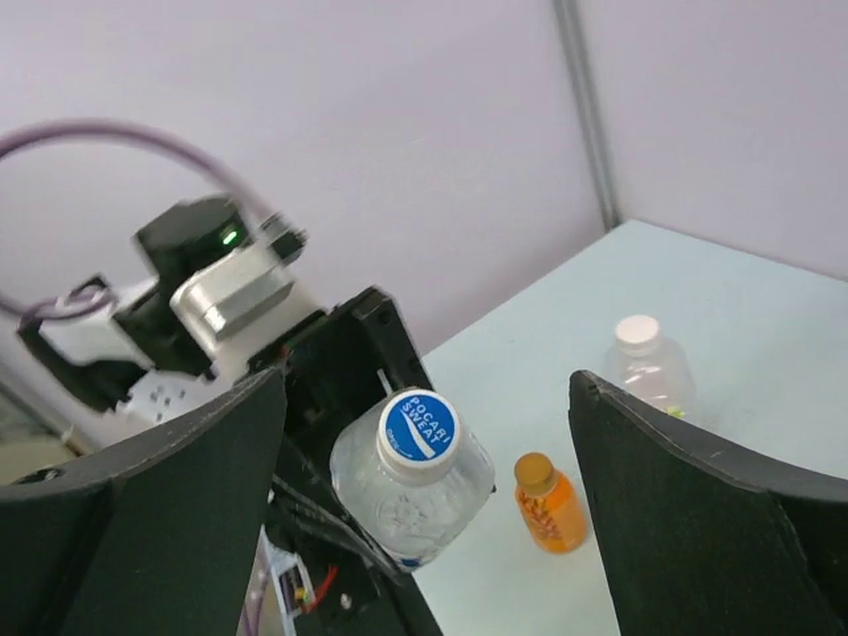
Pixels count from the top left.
How far should the end effector advance along its axis to be level with the white cap seen at (637,331)?
A) 0.367 m B) 0.665 m C) 1.205 m D) 0.202 m
Answer: D
How far should the end effector advance along its axis to be level with the small orange bottle seen at (546,496)?
A) 0.044 m B) 0.028 m C) 0.070 m D) 0.110 m
Answer: D
The small orange bottle seen at (546,496) left of the gripper?
A) Yes B) No
Answer: B
Is the white cap seen at (637,331) right of the gripper or left of it?
A) left B) right
Answer: B
